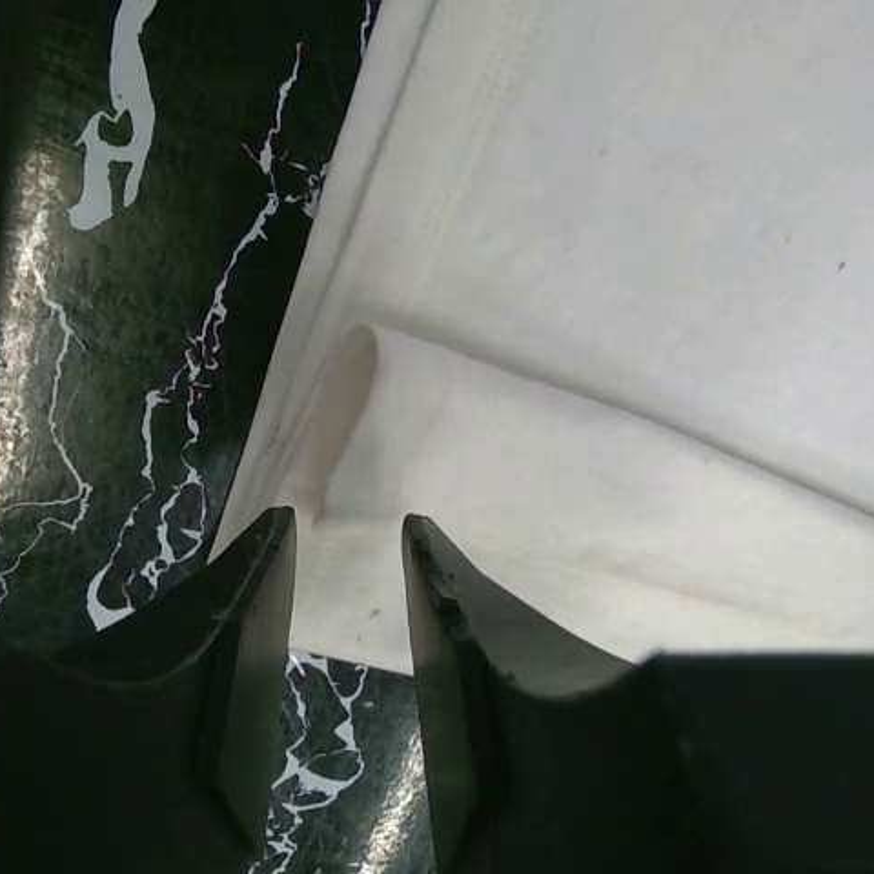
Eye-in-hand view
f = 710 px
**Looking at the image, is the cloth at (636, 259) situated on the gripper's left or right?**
The cloth at (636, 259) lies to the gripper's right.

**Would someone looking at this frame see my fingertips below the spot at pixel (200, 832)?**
No.

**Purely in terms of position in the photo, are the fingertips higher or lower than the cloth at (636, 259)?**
The fingertips are lower in the photo.

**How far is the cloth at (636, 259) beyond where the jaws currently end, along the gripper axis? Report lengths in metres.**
Measured along the approach axis, the fingertips are short of the cloth at (636, 259) by 0.062 m.

